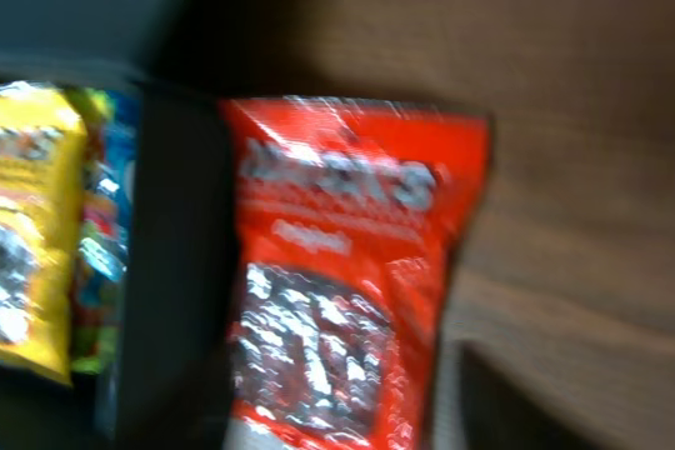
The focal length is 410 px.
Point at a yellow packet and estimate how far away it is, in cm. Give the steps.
Pixel: (14, 130)
Opposite edges: (14, 365), (15, 89)
Apparent size = sqrt((15 - 14)^2 + (365 - 89)^2) = 276 px
Physical size: about 16.0 cm
Distance = focal length * physical size / apparent size = 410 * 16.0 / 276 = 23.8 cm
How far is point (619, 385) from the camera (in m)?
0.160
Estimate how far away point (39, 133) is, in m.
0.219
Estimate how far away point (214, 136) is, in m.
0.187
